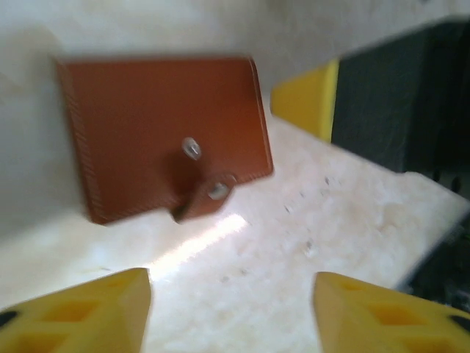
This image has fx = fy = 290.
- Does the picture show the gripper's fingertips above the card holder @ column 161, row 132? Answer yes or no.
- No
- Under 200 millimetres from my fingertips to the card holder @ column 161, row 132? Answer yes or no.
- Yes
